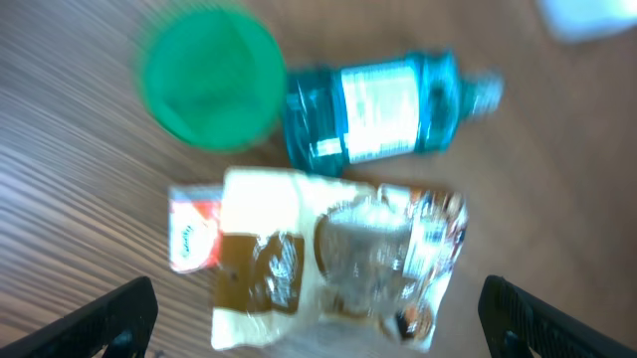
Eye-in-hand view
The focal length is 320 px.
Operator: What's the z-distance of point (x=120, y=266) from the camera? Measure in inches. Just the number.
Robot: 9.6
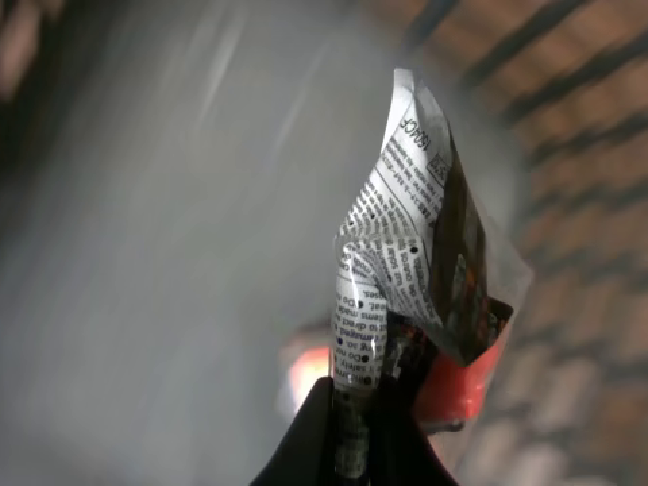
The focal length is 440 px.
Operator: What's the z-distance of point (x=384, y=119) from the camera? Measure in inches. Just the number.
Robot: 8.9
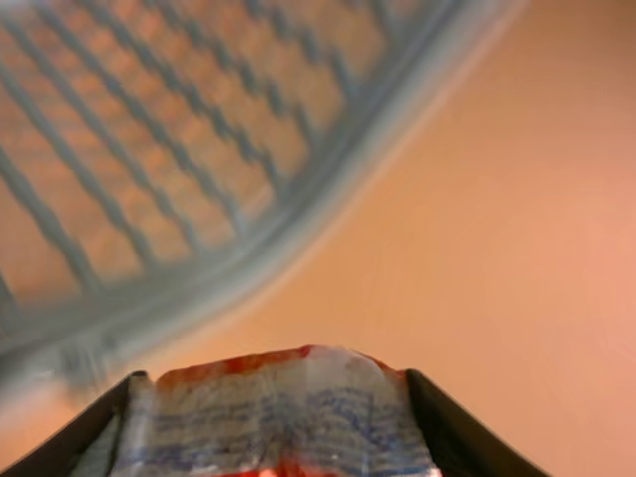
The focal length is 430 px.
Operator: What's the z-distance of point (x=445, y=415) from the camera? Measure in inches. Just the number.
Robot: 2.9
